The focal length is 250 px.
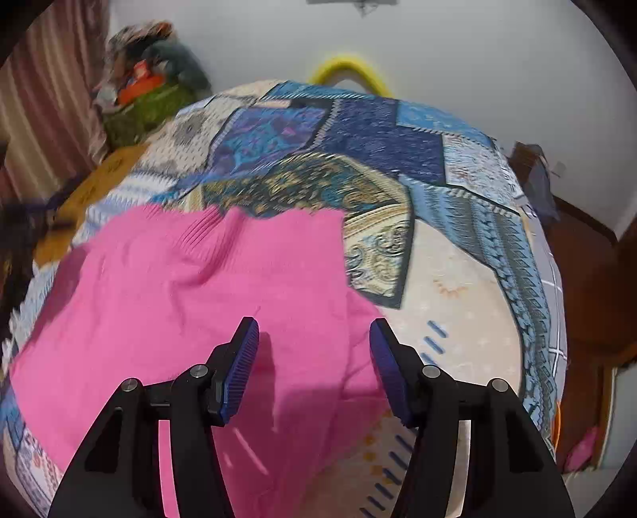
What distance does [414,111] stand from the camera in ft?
1.219

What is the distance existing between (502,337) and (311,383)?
0.121m

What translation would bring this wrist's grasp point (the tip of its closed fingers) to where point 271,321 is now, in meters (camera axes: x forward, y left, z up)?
(0.006, 0.023, 0.005)

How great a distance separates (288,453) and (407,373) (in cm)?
7.3

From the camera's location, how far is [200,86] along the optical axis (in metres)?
1.128

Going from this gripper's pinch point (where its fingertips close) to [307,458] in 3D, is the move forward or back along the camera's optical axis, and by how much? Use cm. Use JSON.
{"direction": "back", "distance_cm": 3.6}

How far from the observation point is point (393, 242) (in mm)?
167

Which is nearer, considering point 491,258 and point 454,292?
point 454,292

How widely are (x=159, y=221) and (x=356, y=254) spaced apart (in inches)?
7.06

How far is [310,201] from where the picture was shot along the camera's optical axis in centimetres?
19.7

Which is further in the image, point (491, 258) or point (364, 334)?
point (491, 258)

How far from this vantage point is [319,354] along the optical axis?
121 mm

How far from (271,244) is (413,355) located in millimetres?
119

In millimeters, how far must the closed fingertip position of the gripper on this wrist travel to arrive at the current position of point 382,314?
44

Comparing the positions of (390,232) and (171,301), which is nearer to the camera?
(171,301)

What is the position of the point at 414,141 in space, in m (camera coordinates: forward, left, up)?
(0.336, -0.167, 0.199)

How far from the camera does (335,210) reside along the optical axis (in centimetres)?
18.7

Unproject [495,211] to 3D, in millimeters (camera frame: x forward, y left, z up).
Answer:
(247, -238, 69)

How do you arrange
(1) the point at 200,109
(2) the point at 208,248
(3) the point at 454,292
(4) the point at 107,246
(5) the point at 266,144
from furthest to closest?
(1) the point at 200,109
(5) the point at 266,144
(4) the point at 107,246
(2) the point at 208,248
(3) the point at 454,292

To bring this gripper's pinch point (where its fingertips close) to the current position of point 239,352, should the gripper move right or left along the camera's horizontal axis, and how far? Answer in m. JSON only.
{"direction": "left", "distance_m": 0.028}

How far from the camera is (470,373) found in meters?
0.110

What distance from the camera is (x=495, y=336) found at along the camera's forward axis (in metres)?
0.118

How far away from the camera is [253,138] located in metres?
0.384

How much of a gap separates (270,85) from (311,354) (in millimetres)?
642

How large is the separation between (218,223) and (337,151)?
230mm

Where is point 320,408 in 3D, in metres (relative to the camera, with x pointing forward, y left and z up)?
(0.106, -0.005, -0.070)

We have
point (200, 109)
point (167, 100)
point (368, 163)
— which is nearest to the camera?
point (368, 163)
